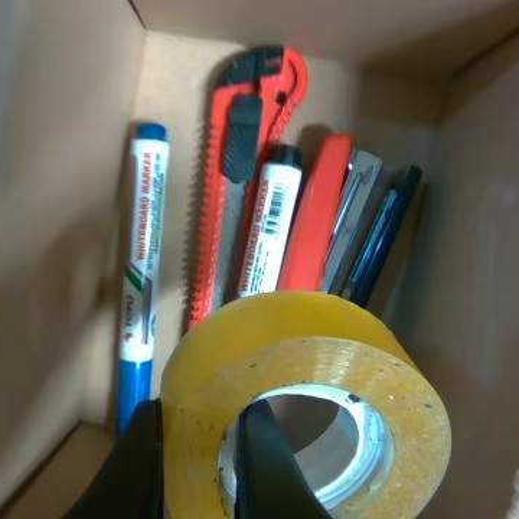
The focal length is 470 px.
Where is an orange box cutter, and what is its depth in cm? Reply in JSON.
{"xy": [263, 81], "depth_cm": 18.5}
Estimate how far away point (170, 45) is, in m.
0.199
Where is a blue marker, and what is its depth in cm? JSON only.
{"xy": [150, 144], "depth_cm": 19.0}
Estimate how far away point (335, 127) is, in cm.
19.4
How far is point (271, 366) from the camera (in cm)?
8.3
